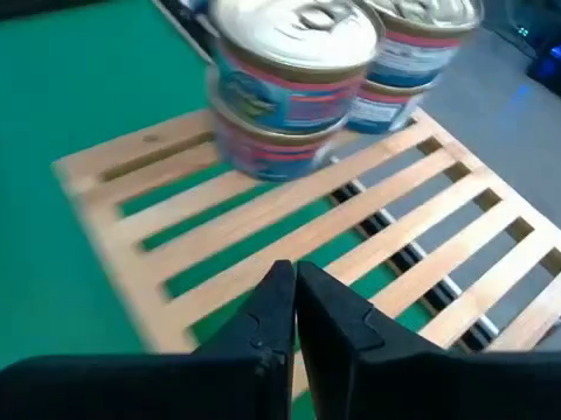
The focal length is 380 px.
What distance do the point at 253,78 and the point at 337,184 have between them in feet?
0.300

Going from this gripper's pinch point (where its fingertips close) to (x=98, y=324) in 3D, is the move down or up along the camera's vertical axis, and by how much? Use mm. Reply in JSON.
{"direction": "down", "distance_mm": 83}

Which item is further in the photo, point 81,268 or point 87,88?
point 87,88

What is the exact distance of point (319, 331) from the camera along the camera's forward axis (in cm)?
7.7

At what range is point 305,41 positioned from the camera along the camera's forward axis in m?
0.173

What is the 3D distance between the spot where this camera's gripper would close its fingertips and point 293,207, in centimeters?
12.0

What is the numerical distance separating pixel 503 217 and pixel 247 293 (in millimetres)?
174

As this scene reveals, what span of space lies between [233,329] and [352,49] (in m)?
0.151

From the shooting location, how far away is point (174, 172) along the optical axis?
0.747ft

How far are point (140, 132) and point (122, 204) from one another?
0.177ft

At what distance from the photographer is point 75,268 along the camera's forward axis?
349 mm

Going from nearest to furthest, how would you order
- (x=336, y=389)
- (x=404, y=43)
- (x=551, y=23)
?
(x=336, y=389) → (x=404, y=43) → (x=551, y=23)

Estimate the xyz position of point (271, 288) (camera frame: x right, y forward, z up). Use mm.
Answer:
(-2, 84, -18)

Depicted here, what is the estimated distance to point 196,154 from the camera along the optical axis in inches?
9.37

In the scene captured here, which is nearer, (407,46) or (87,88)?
(407,46)

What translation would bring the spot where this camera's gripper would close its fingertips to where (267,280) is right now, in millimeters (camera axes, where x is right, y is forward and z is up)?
(-8, -20, 2)

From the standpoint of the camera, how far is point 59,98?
0.461 m

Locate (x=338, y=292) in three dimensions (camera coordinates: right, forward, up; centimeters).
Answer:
(1.2, 8.3, -1.8)

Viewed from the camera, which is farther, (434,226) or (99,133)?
(99,133)

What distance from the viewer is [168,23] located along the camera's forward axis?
0.598 m

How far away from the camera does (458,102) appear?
2098 millimetres

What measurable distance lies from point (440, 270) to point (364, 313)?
0.539ft

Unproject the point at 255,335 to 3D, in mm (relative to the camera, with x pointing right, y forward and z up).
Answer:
(-4, 63, -21)

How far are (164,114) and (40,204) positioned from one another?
7.25 inches

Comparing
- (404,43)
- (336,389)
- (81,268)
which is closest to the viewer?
(336,389)

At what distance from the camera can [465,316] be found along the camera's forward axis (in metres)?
0.206

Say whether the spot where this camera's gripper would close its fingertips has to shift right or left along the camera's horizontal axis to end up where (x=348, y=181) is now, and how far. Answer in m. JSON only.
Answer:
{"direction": "right", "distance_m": 0.039}
